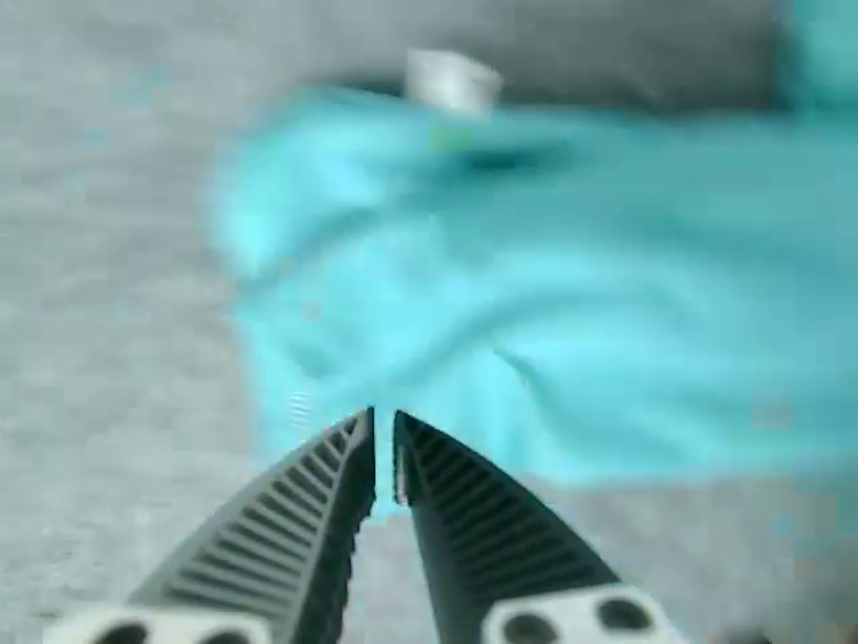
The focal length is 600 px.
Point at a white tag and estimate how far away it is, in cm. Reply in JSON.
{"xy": [448, 81], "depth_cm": 17.5}
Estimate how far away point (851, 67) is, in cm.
17.1
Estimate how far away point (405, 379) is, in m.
0.206
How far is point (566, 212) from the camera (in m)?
0.186
